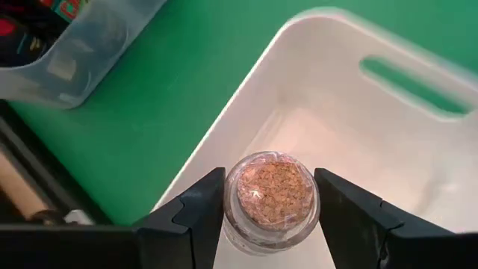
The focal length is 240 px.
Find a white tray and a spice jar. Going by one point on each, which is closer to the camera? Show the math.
White tray: at (309, 109), depth ≈ 19.1 cm
Spice jar: at (271, 190), depth ≈ 8.8 cm
Compare the depths: 8.8 < 19.1
Closer: spice jar
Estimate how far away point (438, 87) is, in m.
0.181
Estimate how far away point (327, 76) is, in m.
0.192
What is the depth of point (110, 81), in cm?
22.0
